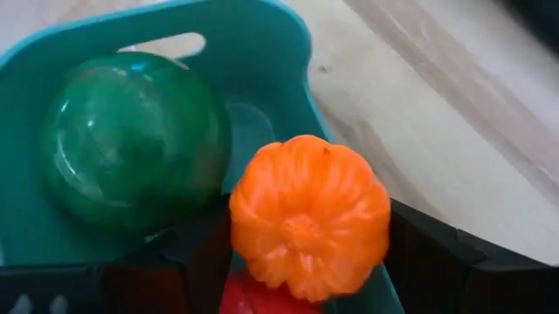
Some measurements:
If this photo were flipped vertically, which side of the dark green ball near column 132, row 140 would the red ball near column 263, row 299 appear on, left or right? Answer: right
In the camera image, which one lacks the other on its right side: the dark green ball near column 132, row 140 or the orange ball near column 310, row 214? Answer: the orange ball
